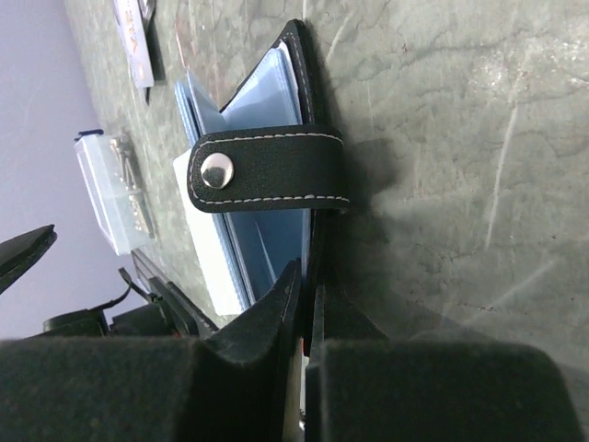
What distance is pixel (x=546, y=273) from the camera at? Round it.
=> In camera coordinates, pixel (x=546, y=273) has a depth of 3 inches.
depth from camera for pixel (x=550, y=242)
Round it.
=> Pixel (x=550, y=242) sits 3 inches from the camera.
Estimate how far from the lens pixel (x=281, y=257) is. Round it.
=> In this image, the depth of pixel (x=281, y=257) is roughly 6 inches.
Quick one: depth of pixel (x=253, y=391)? Round it.
=> The distance from the camera to pixel (x=253, y=391) comes out to 2 inches.
Camera-wise, pixel (x=475, y=27) or pixel (x=292, y=249), which is closer?
=> Comparing pixel (x=475, y=27) and pixel (x=292, y=249), the smaller distance from the camera belongs to pixel (x=475, y=27).
How far does pixel (x=146, y=324) lie from the point of view of this shot? Round it.
=> Pixel (x=146, y=324) is at a depth of 18 inches.
